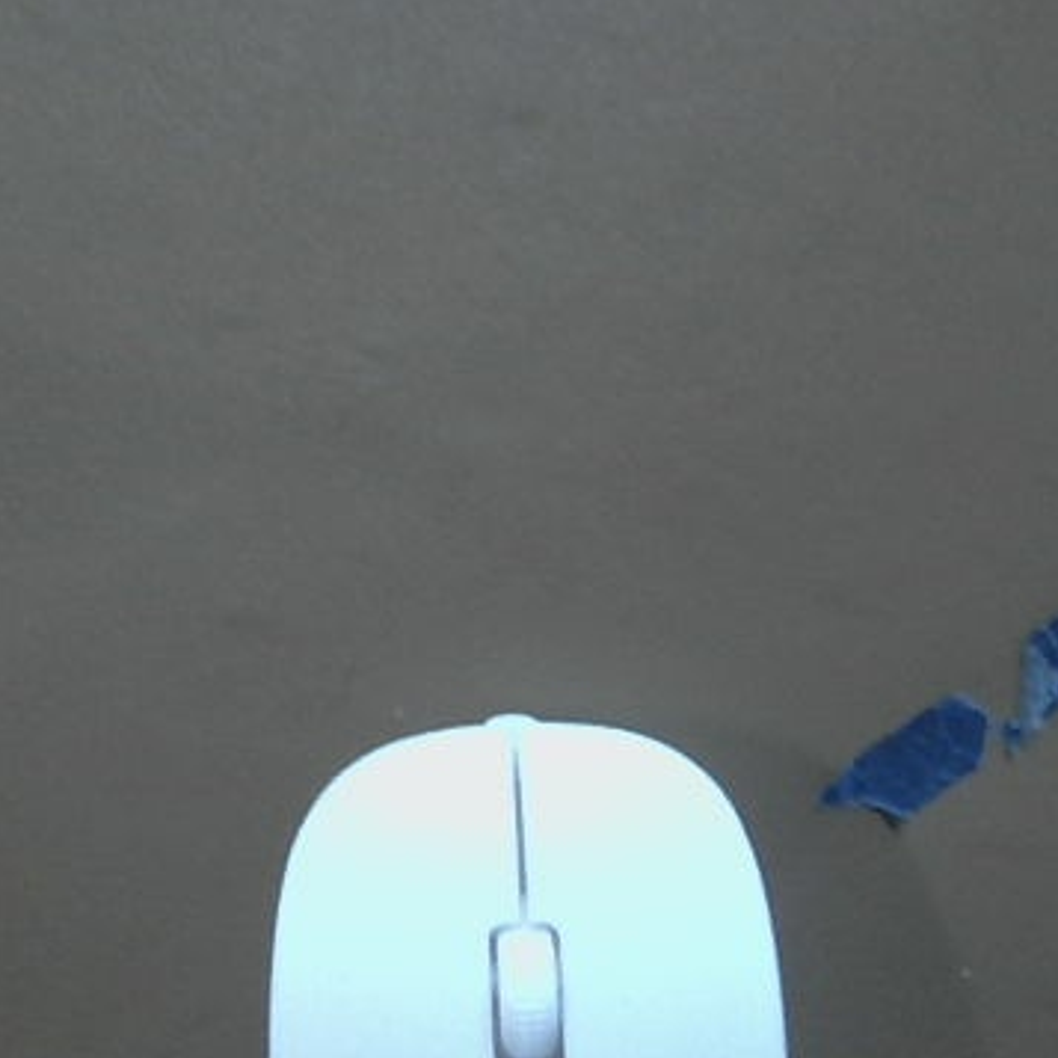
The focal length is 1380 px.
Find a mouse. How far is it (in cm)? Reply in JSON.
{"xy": [526, 1009], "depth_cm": 14.6}
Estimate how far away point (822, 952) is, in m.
0.170
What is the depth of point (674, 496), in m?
0.164
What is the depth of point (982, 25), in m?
0.157
